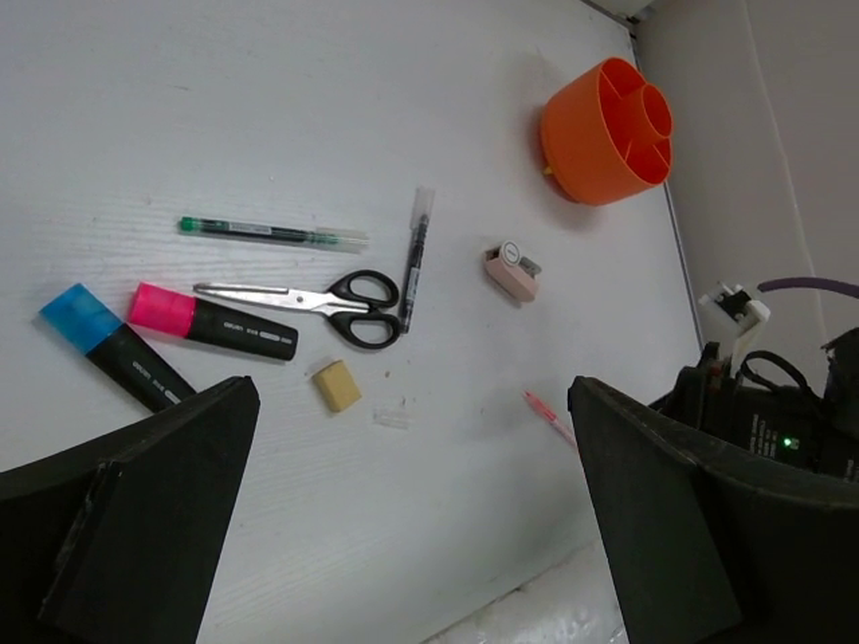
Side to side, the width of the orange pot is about fifteen centimetres.
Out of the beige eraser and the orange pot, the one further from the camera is the orange pot.
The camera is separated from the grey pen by forty-eight centimetres.
